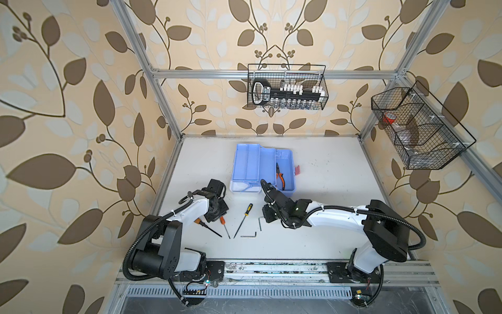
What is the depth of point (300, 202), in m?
0.648
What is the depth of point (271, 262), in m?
0.783
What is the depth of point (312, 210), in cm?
57.1
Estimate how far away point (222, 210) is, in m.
0.819
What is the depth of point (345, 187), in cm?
99.7
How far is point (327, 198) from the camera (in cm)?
96.3
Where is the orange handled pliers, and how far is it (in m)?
(278, 174), 1.032 m
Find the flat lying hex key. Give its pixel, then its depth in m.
(255, 236), 0.842 m
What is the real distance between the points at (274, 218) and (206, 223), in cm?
33.4
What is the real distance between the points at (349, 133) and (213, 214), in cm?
98.9
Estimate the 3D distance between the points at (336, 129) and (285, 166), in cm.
44.1
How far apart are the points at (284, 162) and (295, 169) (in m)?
0.116
